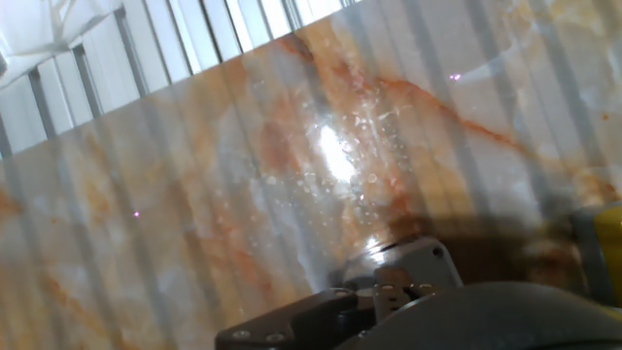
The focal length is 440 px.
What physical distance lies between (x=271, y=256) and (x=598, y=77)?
0.941ft

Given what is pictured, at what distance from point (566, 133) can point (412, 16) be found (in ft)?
0.49

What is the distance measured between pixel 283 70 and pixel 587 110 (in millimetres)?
236

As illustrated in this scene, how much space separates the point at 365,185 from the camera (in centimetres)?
34.9

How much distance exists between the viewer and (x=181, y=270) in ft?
1.19

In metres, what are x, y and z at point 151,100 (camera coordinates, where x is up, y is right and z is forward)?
(0.064, -0.139, 0.369)

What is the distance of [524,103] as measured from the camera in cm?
33.9

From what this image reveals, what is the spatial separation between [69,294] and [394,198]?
28.3 cm

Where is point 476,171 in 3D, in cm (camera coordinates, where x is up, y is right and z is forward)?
(0.4, 12.4, 34.1)

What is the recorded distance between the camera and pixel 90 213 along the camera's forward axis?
372 millimetres

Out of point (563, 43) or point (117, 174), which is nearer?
point (563, 43)

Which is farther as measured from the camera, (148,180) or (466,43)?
(148,180)

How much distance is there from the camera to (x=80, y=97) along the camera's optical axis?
377 millimetres

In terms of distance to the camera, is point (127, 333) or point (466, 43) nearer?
point (466, 43)

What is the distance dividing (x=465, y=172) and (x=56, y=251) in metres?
0.34

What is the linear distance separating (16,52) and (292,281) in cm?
30.5

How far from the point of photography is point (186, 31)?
1.211 feet

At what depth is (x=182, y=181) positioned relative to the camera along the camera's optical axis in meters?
0.36

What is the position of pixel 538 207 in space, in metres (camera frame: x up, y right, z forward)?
(-0.023, 0.169, 0.336)

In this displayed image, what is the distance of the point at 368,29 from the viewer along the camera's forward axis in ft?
1.15

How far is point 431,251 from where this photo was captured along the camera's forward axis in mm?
278
